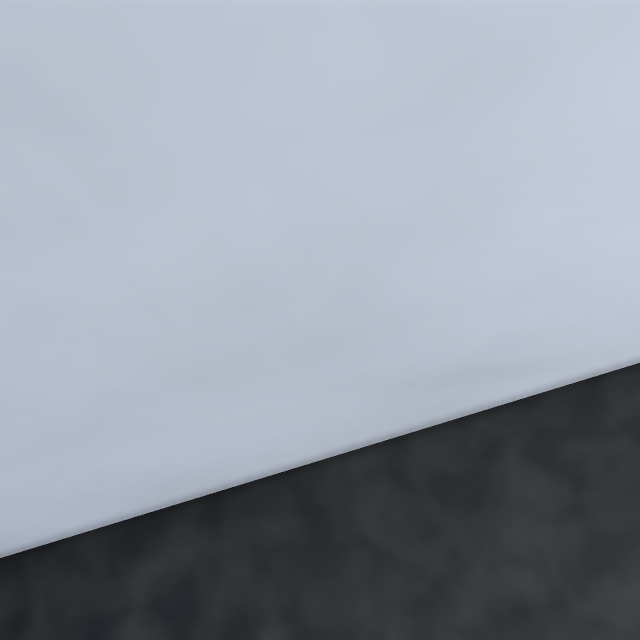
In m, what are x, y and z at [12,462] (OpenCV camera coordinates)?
(-0.162, 0.075, 0.293)

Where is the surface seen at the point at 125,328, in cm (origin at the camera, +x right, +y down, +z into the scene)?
(-7.0, 0.3, 20.0)

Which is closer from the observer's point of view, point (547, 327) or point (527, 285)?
point (527, 285)

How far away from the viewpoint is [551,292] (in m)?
0.28

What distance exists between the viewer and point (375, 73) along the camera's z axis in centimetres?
12.7

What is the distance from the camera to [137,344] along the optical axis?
0.699 feet

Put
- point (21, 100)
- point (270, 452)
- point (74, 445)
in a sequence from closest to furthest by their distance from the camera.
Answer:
point (21, 100), point (74, 445), point (270, 452)

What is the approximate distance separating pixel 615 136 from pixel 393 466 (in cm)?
37.9

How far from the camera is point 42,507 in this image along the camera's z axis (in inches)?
15.43

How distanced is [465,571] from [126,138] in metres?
0.45

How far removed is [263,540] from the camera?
0.49 m

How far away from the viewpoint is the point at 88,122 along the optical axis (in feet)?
0.39

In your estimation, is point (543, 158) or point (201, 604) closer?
point (543, 158)

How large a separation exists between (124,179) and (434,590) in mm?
438

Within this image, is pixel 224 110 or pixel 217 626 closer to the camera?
pixel 224 110

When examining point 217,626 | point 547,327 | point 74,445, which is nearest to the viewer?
point 74,445

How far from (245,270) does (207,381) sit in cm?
9.6

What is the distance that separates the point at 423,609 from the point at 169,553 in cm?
22.5

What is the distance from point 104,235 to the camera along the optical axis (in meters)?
0.15

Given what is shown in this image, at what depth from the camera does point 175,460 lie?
37.7 centimetres

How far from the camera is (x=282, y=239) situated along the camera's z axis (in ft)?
0.58

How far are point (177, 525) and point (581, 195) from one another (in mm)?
442

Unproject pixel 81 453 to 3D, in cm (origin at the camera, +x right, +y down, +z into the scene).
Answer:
(-13.3, 7.4, 31.0)
